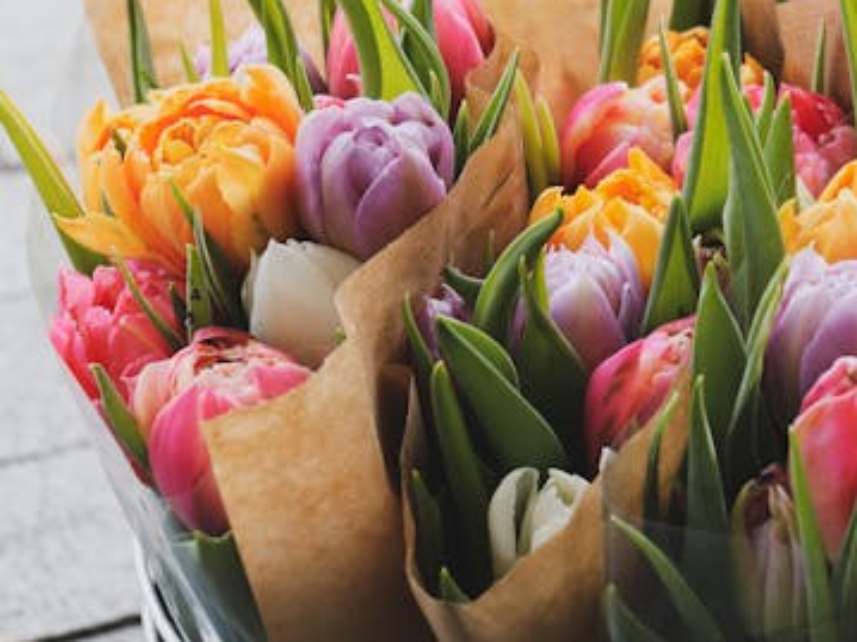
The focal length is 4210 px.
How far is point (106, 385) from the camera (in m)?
1.310
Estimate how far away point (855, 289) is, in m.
1.271
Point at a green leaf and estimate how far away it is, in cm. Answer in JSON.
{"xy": [714, 113], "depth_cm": 133.3}
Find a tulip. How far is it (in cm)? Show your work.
Location: (192, 170)
Opposite edges: (63, 223), (297, 130)
Size in pixels = √((297 - 63)² + (223 - 130)²) = 252 px
True size ≈ 8.3 cm
Distance from the camera = focal length × true size / size in pixels = 4210 × 8.3 / 252 = 138.7 cm
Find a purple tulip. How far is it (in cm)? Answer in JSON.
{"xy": [848, 323], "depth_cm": 126.9}
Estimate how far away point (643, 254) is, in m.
1.356
